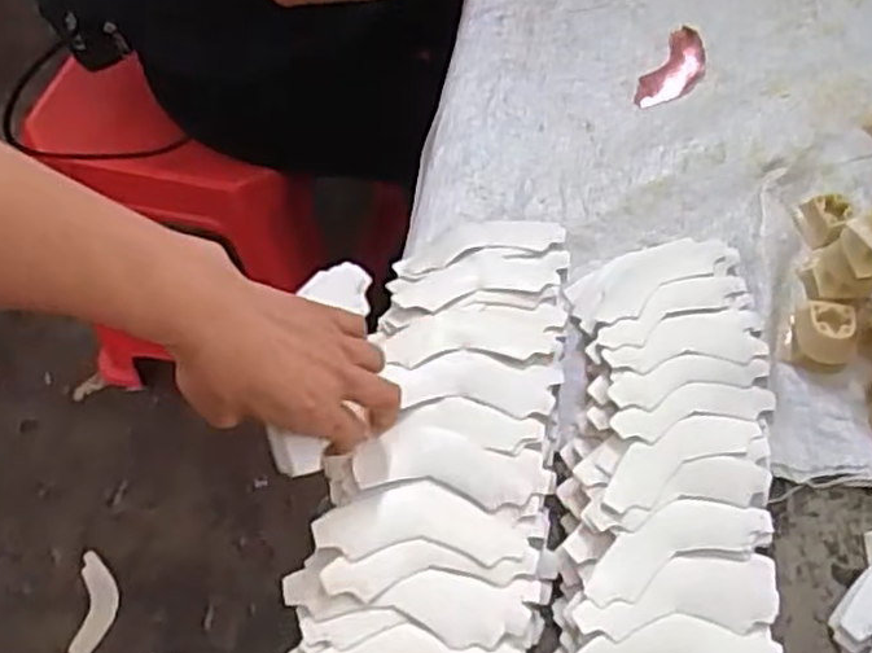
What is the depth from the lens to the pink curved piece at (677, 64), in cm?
76.1
